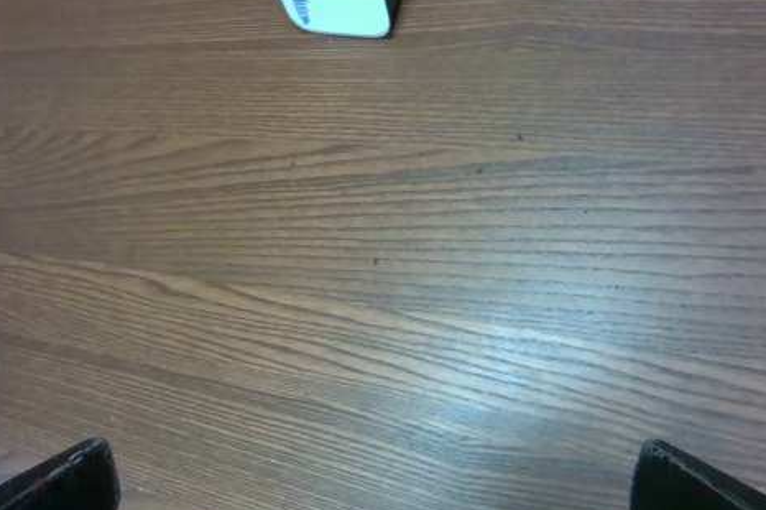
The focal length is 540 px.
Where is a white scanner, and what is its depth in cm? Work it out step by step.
Location: (334, 5)
Edge pixels: (286, 8), (395, 8)
Apparent size = 395 - 286 = 109 px
Physical size: about 8.7 cm
Distance from the camera = focal length * physical size / apparent size = 540 * 8.7 / 109 = 43.1 cm
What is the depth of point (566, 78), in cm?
37.0
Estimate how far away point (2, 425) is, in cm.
44.8
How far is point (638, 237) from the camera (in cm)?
33.4
